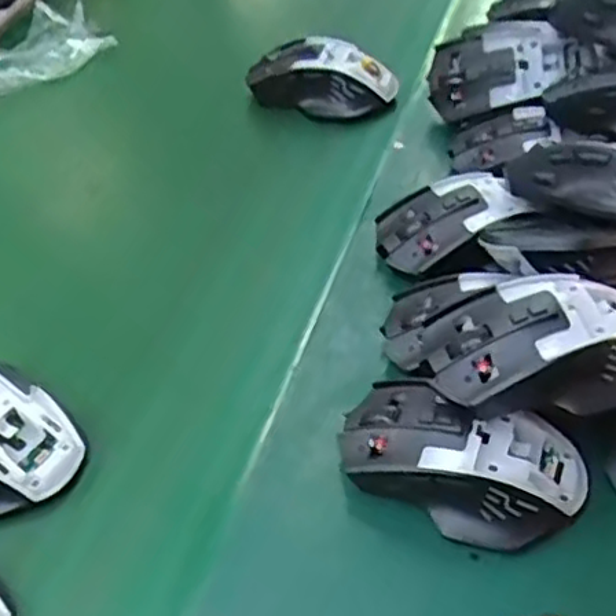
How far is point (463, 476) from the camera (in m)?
0.368
